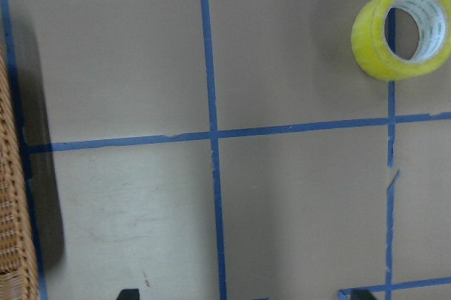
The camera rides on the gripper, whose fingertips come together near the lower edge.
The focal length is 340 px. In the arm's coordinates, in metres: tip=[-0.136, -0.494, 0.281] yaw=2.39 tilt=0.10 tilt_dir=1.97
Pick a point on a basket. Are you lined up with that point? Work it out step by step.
Basket: at (7, 265)
Going straight down, the gripper lands at: (205, 187)
Error right in the picture ≈ -0.242 m
Error up in the picture ≈ -0.088 m
Picture right, in the arm's axes = (cos(yaw), sin(yaw)) = (cos(2.39), sin(2.39)) = (-0.731, 0.683)
Picture up, in the arm's axes = (-sin(yaw), cos(yaw)) = (-0.683, -0.731)
Move = error right · picture right + error up · picture up = -0.242 · (-0.731, 0.683) + (-0.088) · (-0.683, -0.731) = (0.237, -0.101) m
Target = tip + move = (-0.136, -0.494) + (0.237, -0.101) = (0.101, -0.595) m
Distance to move = √(0.237² + (-0.101)²) = 0.258 m
Lined up (within 0.02 m)? 0.258 ≥ 0.02, so no
